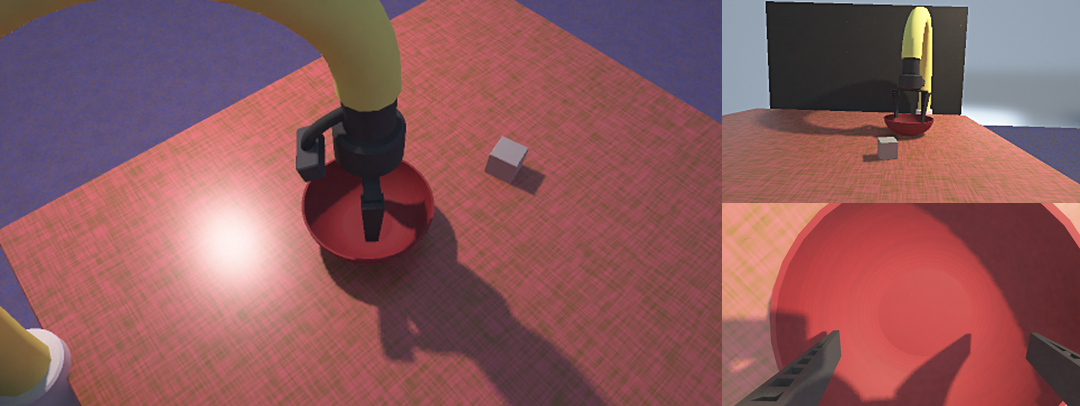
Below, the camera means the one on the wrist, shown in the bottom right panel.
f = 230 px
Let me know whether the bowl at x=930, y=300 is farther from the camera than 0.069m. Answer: Yes.
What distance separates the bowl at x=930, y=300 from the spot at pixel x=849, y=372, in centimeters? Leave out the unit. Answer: 7.7
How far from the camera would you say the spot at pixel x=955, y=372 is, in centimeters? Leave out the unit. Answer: 17.3
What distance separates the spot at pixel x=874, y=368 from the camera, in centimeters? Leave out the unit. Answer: 17.0
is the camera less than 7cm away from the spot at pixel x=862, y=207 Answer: No.
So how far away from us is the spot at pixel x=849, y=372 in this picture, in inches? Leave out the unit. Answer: 6.3
